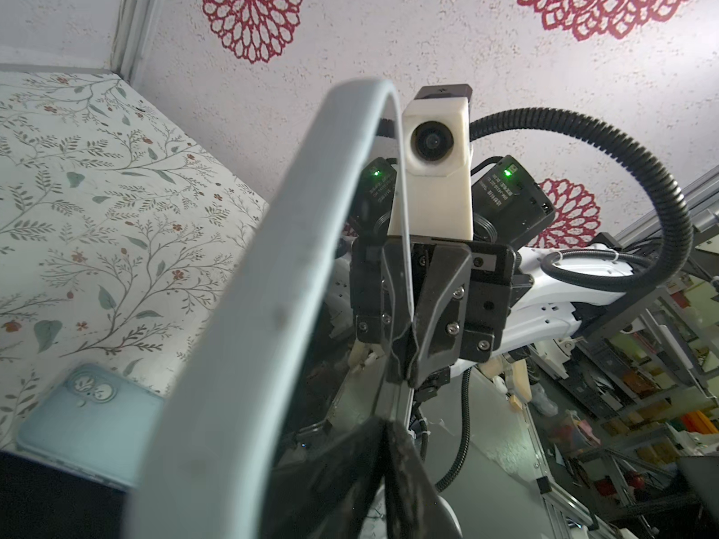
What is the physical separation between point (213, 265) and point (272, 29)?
0.452 meters

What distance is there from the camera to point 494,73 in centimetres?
55.5

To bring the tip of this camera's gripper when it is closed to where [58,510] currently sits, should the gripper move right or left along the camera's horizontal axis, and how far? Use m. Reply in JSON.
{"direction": "left", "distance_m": 0.227}

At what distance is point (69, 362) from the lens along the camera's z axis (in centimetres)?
28.7

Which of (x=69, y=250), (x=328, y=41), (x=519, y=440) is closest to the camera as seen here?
(x=69, y=250)

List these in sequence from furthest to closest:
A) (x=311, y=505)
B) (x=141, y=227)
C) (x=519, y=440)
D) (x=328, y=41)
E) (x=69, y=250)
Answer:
(x=519, y=440) > (x=328, y=41) > (x=141, y=227) > (x=69, y=250) > (x=311, y=505)

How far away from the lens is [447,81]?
0.574 metres

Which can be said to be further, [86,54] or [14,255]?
[86,54]

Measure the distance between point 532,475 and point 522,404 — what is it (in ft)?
0.682

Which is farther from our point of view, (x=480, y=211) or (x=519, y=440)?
(x=519, y=440)

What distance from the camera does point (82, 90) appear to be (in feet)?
1.703

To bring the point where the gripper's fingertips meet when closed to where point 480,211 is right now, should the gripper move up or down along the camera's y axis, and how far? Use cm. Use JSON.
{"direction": "up", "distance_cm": 9.4}

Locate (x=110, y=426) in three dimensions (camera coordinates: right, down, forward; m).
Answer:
(-0.233, 0.137, 0.278)

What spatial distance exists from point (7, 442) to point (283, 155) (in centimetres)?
60.6

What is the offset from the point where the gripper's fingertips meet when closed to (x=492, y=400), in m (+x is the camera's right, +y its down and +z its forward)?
(0.346, 0.269, 0.698)

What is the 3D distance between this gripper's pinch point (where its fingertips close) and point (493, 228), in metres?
0.197

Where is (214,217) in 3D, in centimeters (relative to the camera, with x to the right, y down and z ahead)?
(-26.2, -8.8, 53.8)

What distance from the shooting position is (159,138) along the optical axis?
57.2 centimetres

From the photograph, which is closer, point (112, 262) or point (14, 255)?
point (14, 255)

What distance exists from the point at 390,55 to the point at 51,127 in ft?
1.842

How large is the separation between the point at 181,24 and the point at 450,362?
794 millimetres

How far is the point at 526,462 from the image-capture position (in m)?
0.722

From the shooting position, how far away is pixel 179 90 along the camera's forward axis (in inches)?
26.33

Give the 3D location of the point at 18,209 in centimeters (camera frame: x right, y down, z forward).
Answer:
(-39.5, -6.5, 33.9)

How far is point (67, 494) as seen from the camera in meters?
0.233

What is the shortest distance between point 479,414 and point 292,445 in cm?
74.7

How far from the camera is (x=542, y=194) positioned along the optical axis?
22.3 cm
